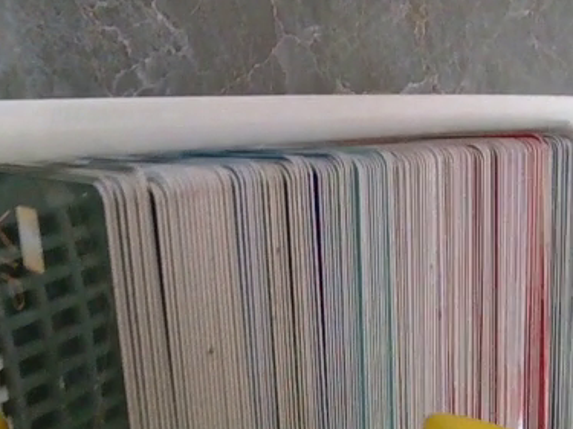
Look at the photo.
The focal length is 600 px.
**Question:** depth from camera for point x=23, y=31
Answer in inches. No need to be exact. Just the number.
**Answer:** 5

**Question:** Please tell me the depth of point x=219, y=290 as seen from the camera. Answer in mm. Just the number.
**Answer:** 89

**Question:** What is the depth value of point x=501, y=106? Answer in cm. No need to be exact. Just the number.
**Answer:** 15

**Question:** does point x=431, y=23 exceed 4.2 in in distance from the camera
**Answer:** yes

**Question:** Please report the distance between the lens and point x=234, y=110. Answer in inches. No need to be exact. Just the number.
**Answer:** 4

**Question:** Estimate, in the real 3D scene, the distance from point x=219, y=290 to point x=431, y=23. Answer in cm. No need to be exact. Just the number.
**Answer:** 14

